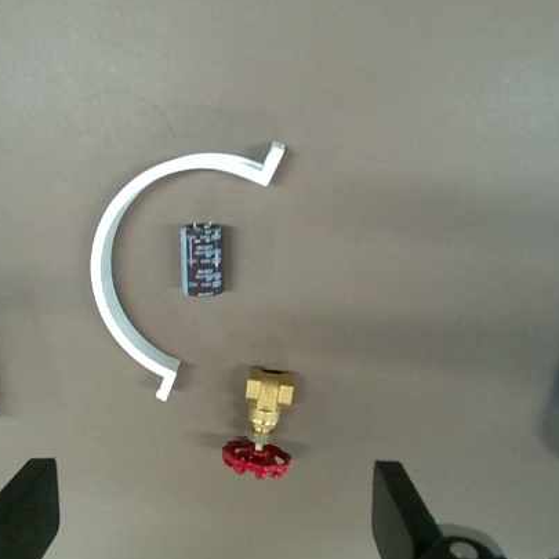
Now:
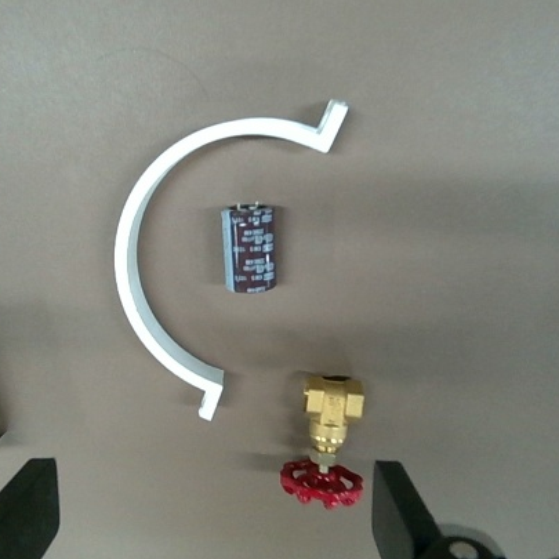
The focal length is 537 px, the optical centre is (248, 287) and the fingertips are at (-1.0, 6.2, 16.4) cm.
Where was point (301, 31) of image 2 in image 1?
[252, 84]
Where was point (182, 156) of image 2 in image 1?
[150, 182]
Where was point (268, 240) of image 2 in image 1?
[217, 254]
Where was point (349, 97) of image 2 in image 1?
[290, 140]
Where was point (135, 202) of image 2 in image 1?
[110, 217]
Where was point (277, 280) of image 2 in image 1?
[225, 287]
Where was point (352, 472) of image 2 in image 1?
[283, 451]
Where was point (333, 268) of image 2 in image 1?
[273, 279]
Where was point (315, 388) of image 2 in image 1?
[253, 379]
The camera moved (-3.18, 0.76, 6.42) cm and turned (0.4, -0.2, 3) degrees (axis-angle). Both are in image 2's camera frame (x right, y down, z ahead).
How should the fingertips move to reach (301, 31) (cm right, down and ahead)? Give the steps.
Same point in image 1: (252, 84)
Lens distortion: small
Corrected for the turn = (252, 84) rotated by (-0.4, 0.2, -3) degrees = (243, 88)
Parallax in x = 243 − 301 = -58 px
Pixels from centre = 243 − 248 = -5 px
Depth = (focal length × move right − pixels from centre × move ahead) / parallax = (537 × (-3.18) − (-5) × 6.42) / (-58) = (-1707.66 − (-32.1)) / (-58) = -1675.56 / (-58) = 28.9 cm
Right of the camera ≈ 2.9 cm
Down from the camera ≈ -14.0 cm
From the fingertips = (right, down, depth) − fingertips = (2.9, -14.0, 28.9) − (-1.0, 6.2, 16.4) = (3.9, -20.2, 12.5) cm
Is that point where the fingertips would close? no
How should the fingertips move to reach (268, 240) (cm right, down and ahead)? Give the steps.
Same point in image 1: (217, 254)
Lens distortion: small
Corrected for the turn = (217, 254) rotated by (-0.4, 0.2, -3) degrees = (217, 259)
Parallax in x = 217 − 268 = -51 px
Pixels from centre = 217 − 248 = -31 px
Depth = (focal length × move right − pixels from centre × move ahead) / parallax = (537 × (-3.18) − (-31) × 6.42) / (-51) = (-1707.66 − (-199.02)) / (-51) = -1508.64 / (-51) = 29.6 cm
Right of the camera = (x − centre x) × depth / focal length = (268 − 248) × 29.6 / 537 = 1.1 cm
Down from the camera = (y − centre y) × depth / focal length = (240 − 287) × 29.6 / 537 = -2.6 cm
From the fingertips = (right, down, depth) − fingertips = (1.1, -2.6, 29.6) − (-1.0, 6.2, 16.4) = (2.1, -8.8, 13.2) cm
Is that point where the fingertips would close? no
